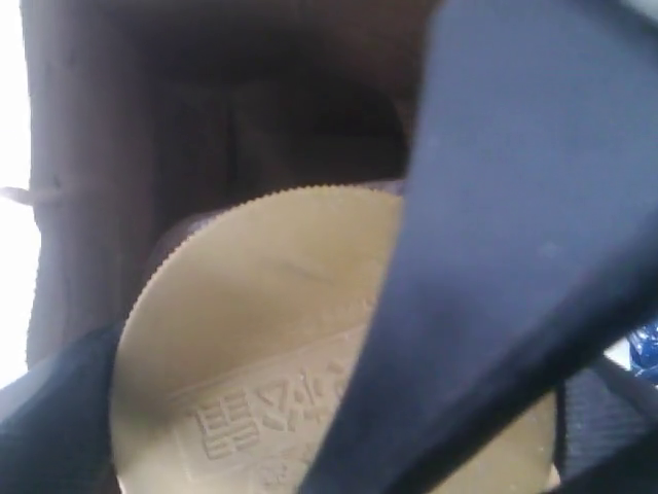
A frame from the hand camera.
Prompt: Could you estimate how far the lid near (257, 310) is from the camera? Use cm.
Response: The depth is 9.5 cm.

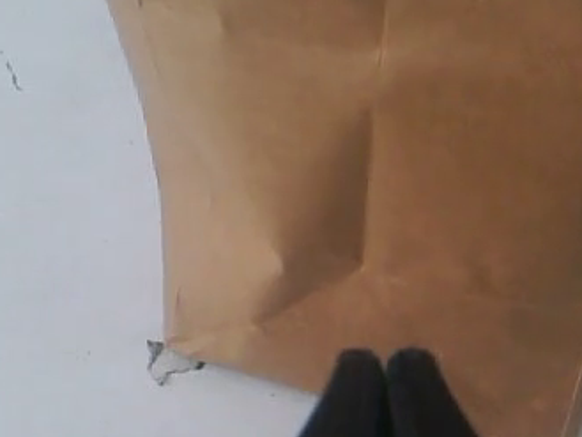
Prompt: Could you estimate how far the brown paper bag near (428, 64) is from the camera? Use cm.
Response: The depth is 23.9 cm.

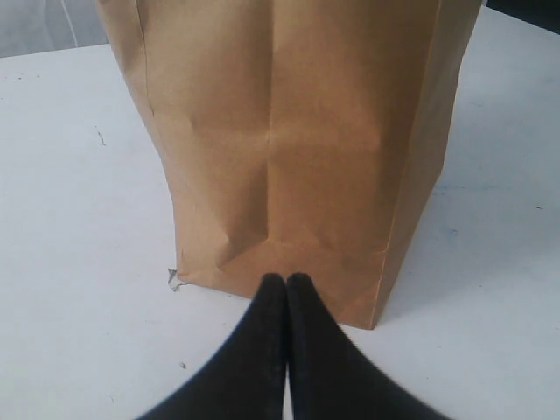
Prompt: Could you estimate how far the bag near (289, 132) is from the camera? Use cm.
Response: The depth is 24.1 cm.

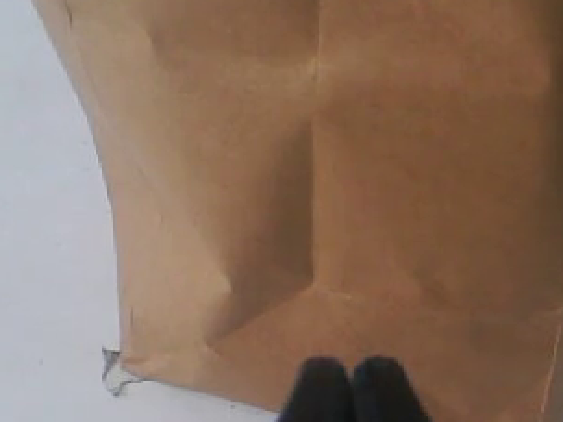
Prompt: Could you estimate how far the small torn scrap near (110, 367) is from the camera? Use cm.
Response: The depth is 33.1 cm.

